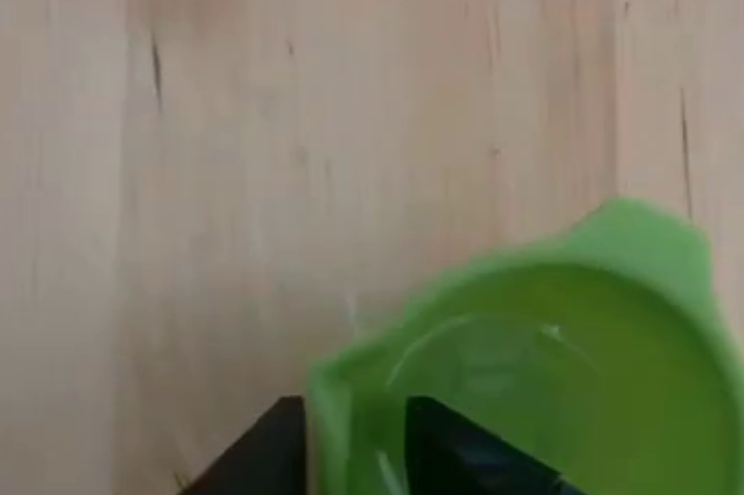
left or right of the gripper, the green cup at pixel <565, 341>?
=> Right, as far as I can tell.
